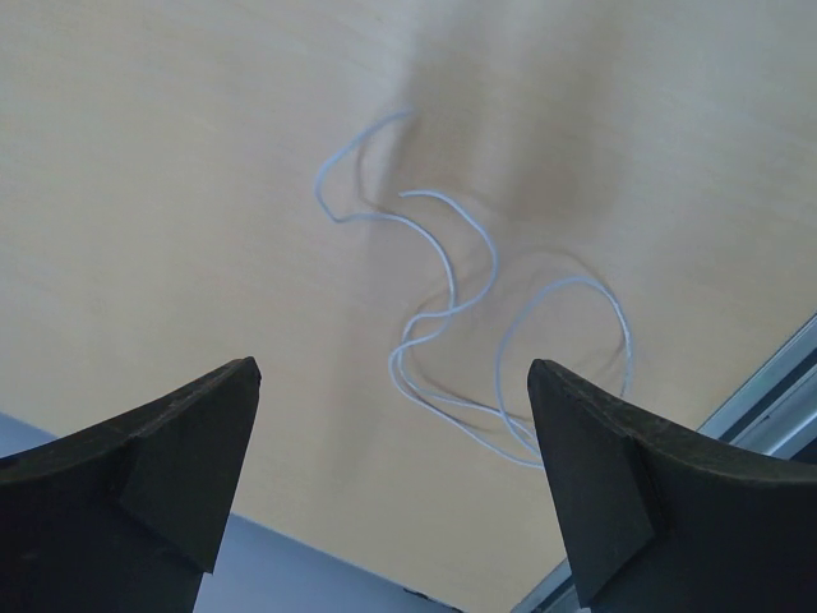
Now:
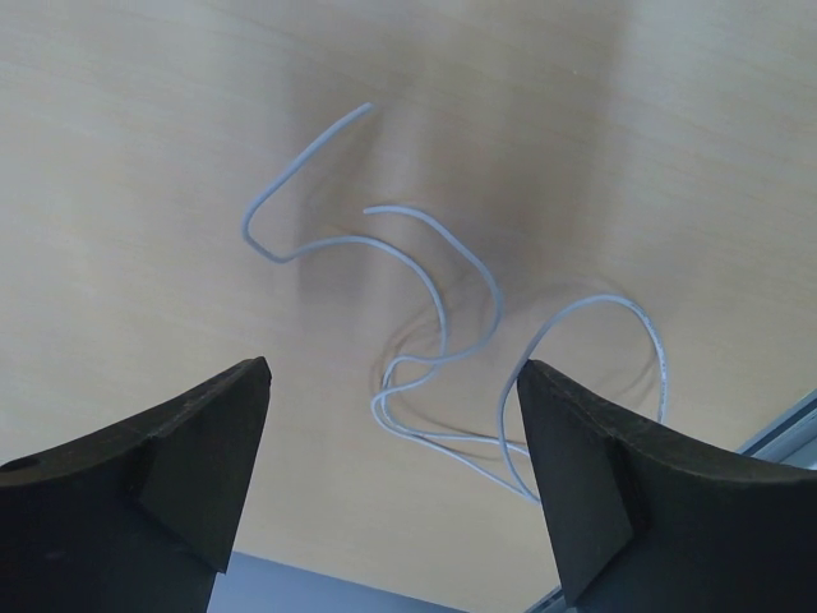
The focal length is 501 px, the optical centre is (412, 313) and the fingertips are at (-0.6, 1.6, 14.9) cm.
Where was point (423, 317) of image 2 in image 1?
[438, 287]
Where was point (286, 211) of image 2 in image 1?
[346, 178]
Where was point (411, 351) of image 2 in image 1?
[427, 312]
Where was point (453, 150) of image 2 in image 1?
[473, 149]
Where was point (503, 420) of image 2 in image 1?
[501, 390]
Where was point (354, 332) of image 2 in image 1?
[382, 294]
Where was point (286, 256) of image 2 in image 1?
[343, 217]
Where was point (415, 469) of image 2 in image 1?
[422, 434]
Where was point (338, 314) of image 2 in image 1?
[372, 278]
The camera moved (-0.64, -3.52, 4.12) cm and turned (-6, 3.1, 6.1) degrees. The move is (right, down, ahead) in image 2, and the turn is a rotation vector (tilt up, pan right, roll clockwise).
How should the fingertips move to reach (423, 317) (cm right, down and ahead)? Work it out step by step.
Match in image 1: (438, 287)
Lens distortion: small
Without the rotation = (438, 287) rotated by (6, -3.1, -6.1) degrees = (405, 233)
Parallax in y = 233 − 317 = -84 px
Pixels from centre = 233 − 313 = -80 px
Depth = (focal length × move down − pixels from centre × move ahead) ÷ parallax = (501 × (-3.52) − (-80) × 4.12) ÷ (-84) = (-1763.52 − (-329.6)) ÷ (-84) = -1433.92 ÷ (-84) = 17.1 cm
Right of the camera = (x − centre x) × depth ÷ focal length = (423 − 412) × 17.1 ÷ 501 = 0.4 cm
Down from the camera = (y − centre y) × depth ÷ focal length = (317 − 313) × 17.1 ÷ 501 = 0.1 cm
Offset = (right, down, depth) − fingertips = (0.4, 0.1, 17.1) − (-0.6, 1.6, 14.9) = (1.0, -1.5, 2.2) cm
Between the fingers? no
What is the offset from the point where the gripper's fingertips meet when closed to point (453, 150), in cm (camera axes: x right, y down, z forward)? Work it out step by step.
Match in image 1: (473, 149)
Lens distortion: small
Without the rotation = (473, 149) rotated by (6, -3.1, -6.1) degrees = (426, 85)
Parallax in y = 85 − 150 = -65 px
Pixels from centre = 85 − 313 = -228 px
Depth = (focal length × move down − pixels from centre × move ahead) ÷ parallax = (501 × (-3.52) − (-228) × 4.12) ÷ (-65) = (-1763.52 − (-939.36)) ÷ (-65) = -824.16 ÷ (-65) = 12.7 cm
Right of the camera = (x − centre x) × depth ÷ focal length = (453 − 412) × 12.7 ÷ 501 = 1.0 cm
Down from the camera = (y − centre y) × depth ÷ focal length = (150 − 313) × 12.7 ÷ 501 = -4.1 cm
Offset = (right, down, depth) − fingertips = (1.0, -4.1, 12.7) − (-0.6, 1.6, 14.9) = (1.6, -5.7, -2.2) cm
Between the fingers? no
